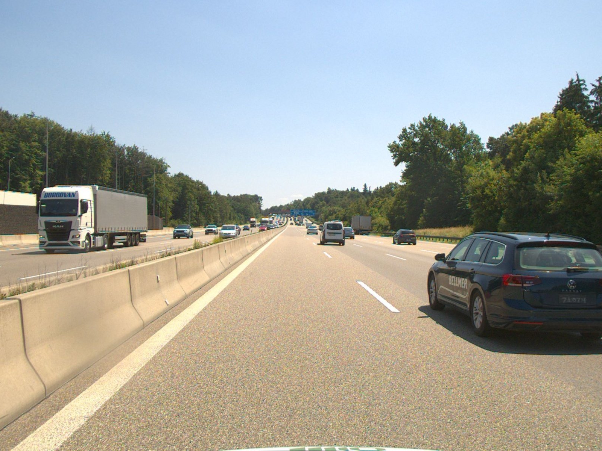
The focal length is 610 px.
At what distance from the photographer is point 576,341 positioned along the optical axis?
20.9ft

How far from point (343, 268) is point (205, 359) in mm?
14763

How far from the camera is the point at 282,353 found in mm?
7198

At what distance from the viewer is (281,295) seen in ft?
42.3

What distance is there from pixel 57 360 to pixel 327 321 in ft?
15.7

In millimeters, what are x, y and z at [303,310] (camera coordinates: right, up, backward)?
(53, -1431, -10770)

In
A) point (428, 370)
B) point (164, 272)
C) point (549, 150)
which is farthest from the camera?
point (549, 150)

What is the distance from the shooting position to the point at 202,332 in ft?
27.7

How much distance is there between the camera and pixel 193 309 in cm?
1062

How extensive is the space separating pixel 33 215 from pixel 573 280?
64.5 metres

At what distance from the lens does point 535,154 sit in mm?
60555

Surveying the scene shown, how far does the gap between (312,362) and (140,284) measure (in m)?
3.61

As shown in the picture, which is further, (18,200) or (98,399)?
(18,200)

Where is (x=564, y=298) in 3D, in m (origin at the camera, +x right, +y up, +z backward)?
(2.83, -0.75, -6.50)

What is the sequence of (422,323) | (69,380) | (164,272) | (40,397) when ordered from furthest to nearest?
(164,272), (422,323), (69,380), (40,397)

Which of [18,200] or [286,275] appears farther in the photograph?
[18,200]

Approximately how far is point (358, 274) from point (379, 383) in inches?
518

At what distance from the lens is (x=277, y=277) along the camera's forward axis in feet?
55.9

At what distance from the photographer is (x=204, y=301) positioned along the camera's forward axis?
11694 millimetres

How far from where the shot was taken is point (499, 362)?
688 cm

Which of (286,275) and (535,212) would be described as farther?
(535,212)

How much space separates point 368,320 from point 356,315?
62 centimetres

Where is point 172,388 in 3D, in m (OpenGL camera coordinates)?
(-1.20, -1.45, -5.68)
